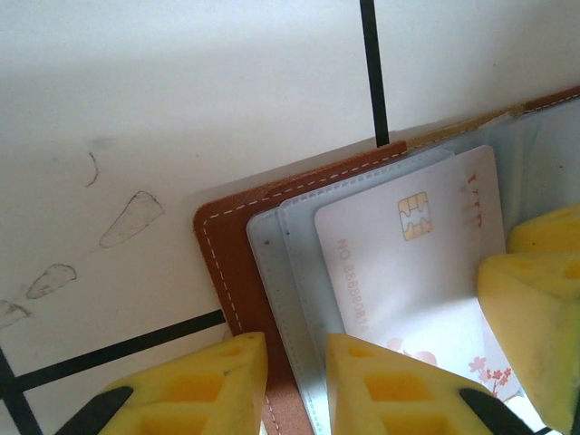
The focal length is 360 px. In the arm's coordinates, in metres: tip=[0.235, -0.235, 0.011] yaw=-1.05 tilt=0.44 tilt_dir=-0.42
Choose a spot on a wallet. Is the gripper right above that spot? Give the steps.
Wallet: pixel (245, 227)
Going straight down, the gripper lands at: (293, 350)
Offset right in the image ≈ -0.011 m
Offset up in the image ≈ 0.034 m
Image right, in the arm's axes = (cos(yaw), sin(yaw)) = (cos(-1.05), sin(-1.05)) = (0.498, -0.867)
Image up, in the arm's axes = (-sin(yaw), cos(yaw)) = (0.867, 0.498)
Move = offset right * image right + offset up * image up = -0.011 * (0.498, -0.867) + 0.034 * (0.867, 0.498) = (0.024, 0.026) m
Target = tip + move = (0.235, -0.235) + (0.024, 0.026) = (0.259, -0.209) m
Distance to move = sqrt(0.024^2 + 0.026^2) = 0.035 m
Lined up (within 0.02 m)? 0.035 >= 0.02, so no
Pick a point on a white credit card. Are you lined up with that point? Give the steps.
White credit card: pixel (405, 242)
Going straight down, the gripper lands at: (293, 350)
Offset right in the image ≈ 0.029 m
Offset up in the image ≈ 0.028 m
Image right, in the arm's axes = (cos(yaw), sin(yaw)) = (cos(-1.05), sin(-1.05)) = (0.498, -0.867)
Image up, in the arm's axes = (-sin(yaw), cos(yaw)) = (0.867, 0.498)
Move = offset right * image right + offset up * image up = 0.029 * (0.498, -0.867) + 0.028 * (0.867, 0.498) = (0.039, -0.011) m
Target = tip + move = (0.235, -0.235) + (0.039, -0.011) = (0.274, -0.246) m
Distance to move = sqrt(0.039^2 + (-0.011)^2) = 0.041 m
Lined up (within 0.02 m)? 0.041 >= 0.02, so no
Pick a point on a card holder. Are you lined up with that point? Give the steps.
Card holder: pixel (532, 140)
Going straight down, the gripper lands at: (293, 350)
Offset right in the image ≈ 0.073 m
Offset up in the image ≈ 0.054 m
Image right, in the arm's axes = (cos(yaw), sin(yaw)) = (cos(-1.05), sin(-1.05)) = (0.498, -0.867)
Image up, in the arm's axes = (-sin(yaw), cos(yaw)) = (0.867, 0.498)
Move = offset right * image right + offset up * image up = 0.073 * (0.498, -0.867) + 0.054 * (0.867, 0.498) = (0.083, -0.036) m
Target = tip + move = (0.235, -0.235) + (0.083, -0.036) = (0.318, -0.271) m
Distance to move = sqrt(0.083^2 + (-0.036)^2) = 0.090 m
Lined up (within 0.02 m)? 0.090 >= 0.02, so no
